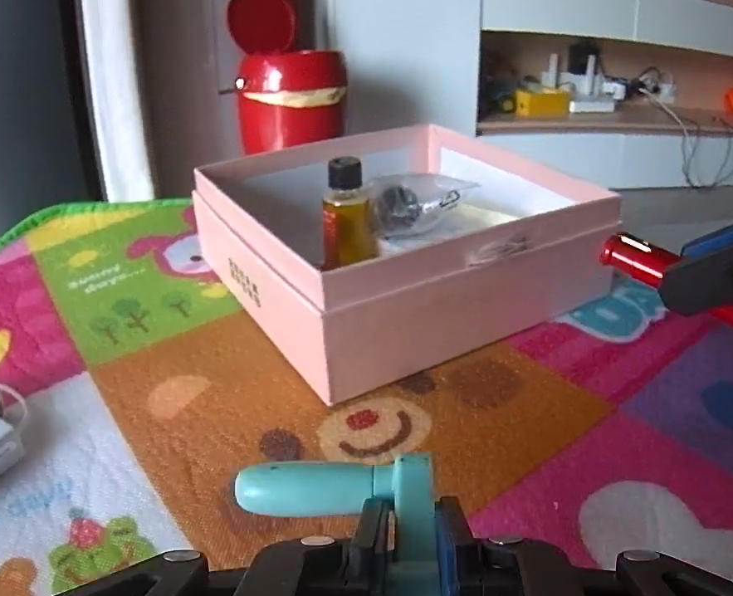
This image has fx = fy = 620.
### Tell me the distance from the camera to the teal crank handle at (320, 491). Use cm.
The image puts the teal crank handle at (320, 491) at a depth of 16 centimetres.

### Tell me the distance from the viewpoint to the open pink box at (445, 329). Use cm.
Along the camera's viewing axis, the open pink box at (445, 329) is 31 centimetres out.

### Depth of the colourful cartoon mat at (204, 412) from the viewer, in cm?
Relative to the camera, the colourful cartoon mat at (204, 412) sits at a depth of 29 centimetres.

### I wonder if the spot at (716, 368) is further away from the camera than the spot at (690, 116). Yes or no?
no

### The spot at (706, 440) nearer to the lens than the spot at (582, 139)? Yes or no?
yes

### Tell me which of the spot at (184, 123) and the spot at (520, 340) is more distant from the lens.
Comparing the spot at (184, 123) with the spot at (520, 340), the object at greater depth is the spot at (184, 123).

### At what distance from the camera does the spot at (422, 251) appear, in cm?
In camera coordinates, the spot at (422, 251) has a depth of 28 centimetres.

